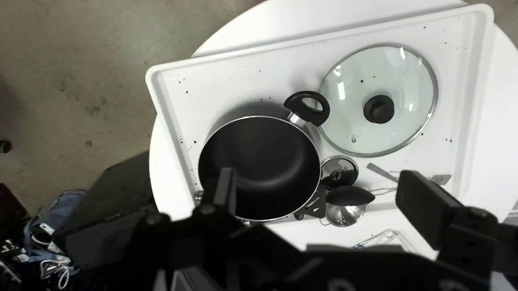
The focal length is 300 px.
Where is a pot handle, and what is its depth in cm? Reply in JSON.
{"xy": [313, 116], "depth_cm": 53.8}
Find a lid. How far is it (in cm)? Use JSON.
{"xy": [378, 89], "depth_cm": 61.9}
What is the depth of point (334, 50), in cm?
58.3
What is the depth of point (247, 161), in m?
0.707
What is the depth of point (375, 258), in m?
0.094
